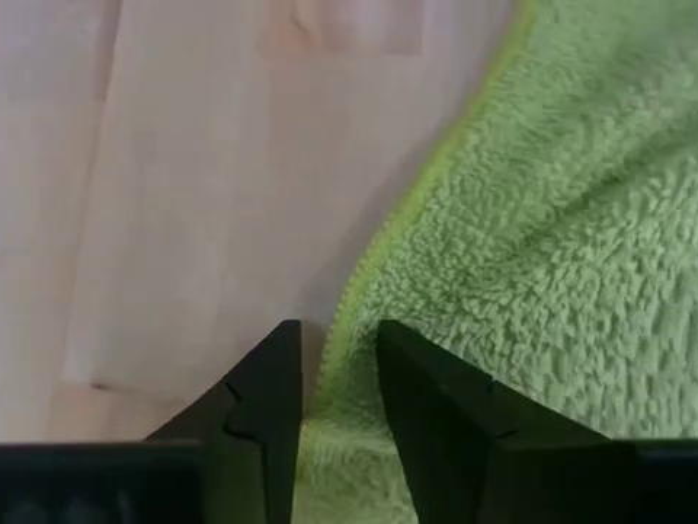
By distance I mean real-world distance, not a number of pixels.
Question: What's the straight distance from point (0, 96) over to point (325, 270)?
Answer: 109 mm.

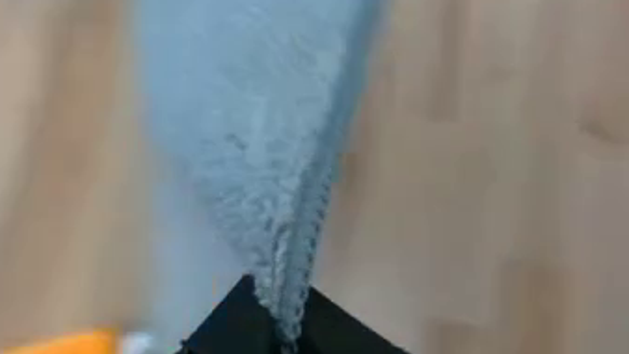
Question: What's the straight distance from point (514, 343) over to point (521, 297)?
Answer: 29 mm.

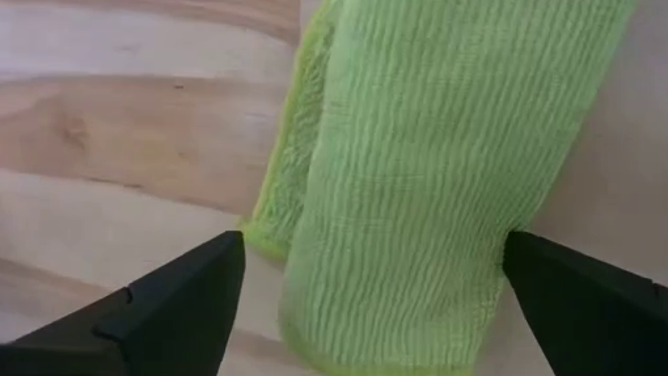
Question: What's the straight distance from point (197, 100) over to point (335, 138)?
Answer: 59 mm.

